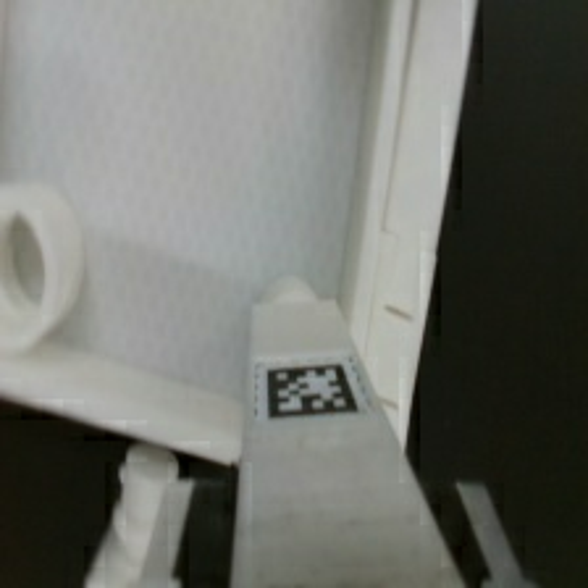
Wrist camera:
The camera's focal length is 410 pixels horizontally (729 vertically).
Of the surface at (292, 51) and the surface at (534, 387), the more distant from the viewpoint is the surface at (534, 387).
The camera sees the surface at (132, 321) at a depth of 17.2 centimetres.
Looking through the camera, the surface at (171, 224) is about 17.0 centimetres away.
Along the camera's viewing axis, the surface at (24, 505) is 17.8 centimetres out.
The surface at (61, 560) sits 18.2 centimetres from the camera.
